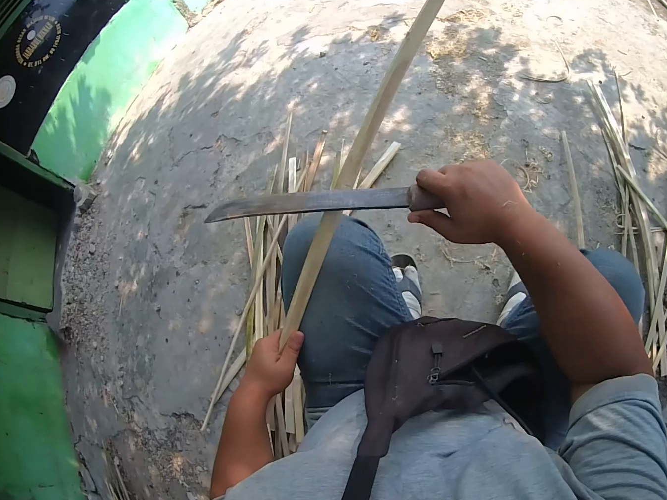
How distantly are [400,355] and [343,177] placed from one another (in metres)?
0.226

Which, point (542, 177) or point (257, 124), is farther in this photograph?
point (257, 124)

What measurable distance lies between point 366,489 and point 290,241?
33.9 centimetres

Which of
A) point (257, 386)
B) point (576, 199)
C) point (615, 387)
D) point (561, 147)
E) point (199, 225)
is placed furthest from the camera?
point (199, 225)

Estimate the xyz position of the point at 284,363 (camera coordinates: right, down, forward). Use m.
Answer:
(-0.072, 0.157, 0.403)

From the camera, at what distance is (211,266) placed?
939 millimetres

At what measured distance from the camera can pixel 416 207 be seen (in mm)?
342

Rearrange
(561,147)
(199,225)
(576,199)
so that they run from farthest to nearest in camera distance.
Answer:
(199,225) → (561,147) → (576,199)

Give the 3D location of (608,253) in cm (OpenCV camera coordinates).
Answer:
(35.5, 0.2, 27.9)

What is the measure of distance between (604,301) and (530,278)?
90 millimetres

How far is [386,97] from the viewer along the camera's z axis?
357mm

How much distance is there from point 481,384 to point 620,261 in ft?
0.827

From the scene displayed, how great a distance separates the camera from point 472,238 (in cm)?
31.2

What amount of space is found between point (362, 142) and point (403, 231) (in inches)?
18.75

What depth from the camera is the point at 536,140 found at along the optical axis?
2.448 feet

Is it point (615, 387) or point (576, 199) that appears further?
point (576, 199)

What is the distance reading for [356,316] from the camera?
40.5cm

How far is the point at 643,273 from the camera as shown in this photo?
1.752 ft

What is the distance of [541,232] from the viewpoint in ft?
0.854

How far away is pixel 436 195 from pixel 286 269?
236 mm

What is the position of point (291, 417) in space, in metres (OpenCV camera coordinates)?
(-0.127, 0.442, 0.726)

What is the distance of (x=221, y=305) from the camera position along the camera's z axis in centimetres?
89.5

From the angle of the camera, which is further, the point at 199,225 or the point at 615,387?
the point at 199,225
